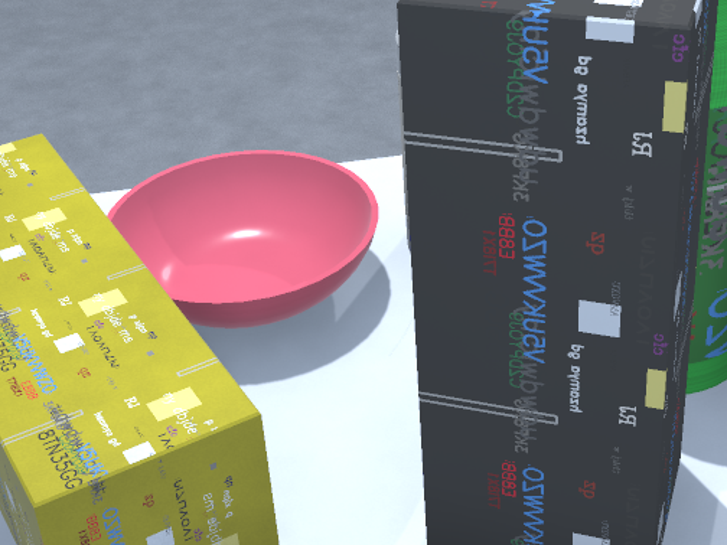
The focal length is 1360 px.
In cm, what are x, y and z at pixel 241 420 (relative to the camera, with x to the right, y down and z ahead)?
(-3.6, 4.4, 41.0)

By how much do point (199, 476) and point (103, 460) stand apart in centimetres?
3.0

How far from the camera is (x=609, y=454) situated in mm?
403

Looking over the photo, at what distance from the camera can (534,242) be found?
1.208 feet

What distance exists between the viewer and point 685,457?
0.485 metres

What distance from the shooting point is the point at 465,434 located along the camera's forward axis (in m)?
0.418

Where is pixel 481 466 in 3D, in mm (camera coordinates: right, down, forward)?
(37, 60, 423)

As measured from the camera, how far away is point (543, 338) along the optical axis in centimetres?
38.6

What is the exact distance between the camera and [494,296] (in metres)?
0.383

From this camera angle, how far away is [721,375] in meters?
0.514

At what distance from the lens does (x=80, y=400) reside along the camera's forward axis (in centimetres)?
42.2
